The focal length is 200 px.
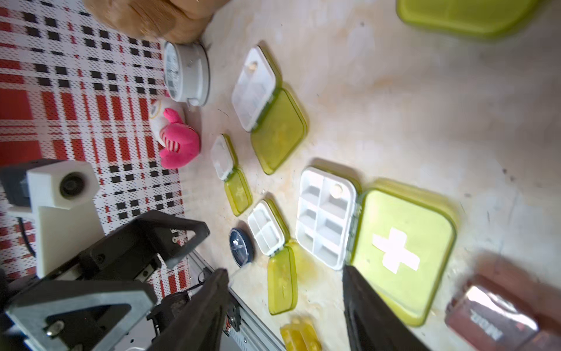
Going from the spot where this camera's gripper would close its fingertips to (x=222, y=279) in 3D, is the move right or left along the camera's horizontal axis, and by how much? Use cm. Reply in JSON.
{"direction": "left", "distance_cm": 2.9}

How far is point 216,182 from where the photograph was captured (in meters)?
0.448

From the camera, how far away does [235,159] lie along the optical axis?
1.198 ft

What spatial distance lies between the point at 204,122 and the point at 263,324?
0.407m

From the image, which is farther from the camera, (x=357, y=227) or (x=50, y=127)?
(x=50, y=127)

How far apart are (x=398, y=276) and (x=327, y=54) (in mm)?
205

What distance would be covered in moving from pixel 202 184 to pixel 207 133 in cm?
14.2

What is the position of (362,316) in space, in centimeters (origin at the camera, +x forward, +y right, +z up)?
(7.6, 3.1, -5.2)

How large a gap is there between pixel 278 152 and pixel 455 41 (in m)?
0.191

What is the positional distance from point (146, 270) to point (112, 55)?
0.678 metres

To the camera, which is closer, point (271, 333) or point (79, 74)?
point (271, 333)

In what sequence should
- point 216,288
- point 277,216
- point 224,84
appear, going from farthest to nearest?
1. point 224,84
2. point 277,216
3. point 216,288

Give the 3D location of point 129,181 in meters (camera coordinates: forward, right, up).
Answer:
(0.640, -0.498, -0.027)

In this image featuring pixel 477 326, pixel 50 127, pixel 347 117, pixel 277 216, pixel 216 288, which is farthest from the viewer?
pixel 50 127

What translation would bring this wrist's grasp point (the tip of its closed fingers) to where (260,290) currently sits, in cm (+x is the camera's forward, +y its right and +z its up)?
(26.8, -3.9, -15.4)

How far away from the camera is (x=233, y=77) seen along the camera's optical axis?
0.331 meters

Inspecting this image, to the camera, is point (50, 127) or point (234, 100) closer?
point (234, 100)

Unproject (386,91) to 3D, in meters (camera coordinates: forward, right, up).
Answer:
(0.161, 0.086, 0.062)

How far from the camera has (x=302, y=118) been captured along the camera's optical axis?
8.94 inches

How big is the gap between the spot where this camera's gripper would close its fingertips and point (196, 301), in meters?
0.039

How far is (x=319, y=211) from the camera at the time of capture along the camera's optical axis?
8.04 inches

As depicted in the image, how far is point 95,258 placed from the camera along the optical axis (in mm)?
170

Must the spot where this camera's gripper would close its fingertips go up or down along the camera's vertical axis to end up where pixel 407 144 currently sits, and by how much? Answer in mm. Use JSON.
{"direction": "up", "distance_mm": 71}

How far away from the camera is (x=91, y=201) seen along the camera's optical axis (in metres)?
0.184

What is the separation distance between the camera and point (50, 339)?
12.7 centimetres

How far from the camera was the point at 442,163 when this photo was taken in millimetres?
140

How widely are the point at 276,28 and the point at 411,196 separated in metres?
0.230
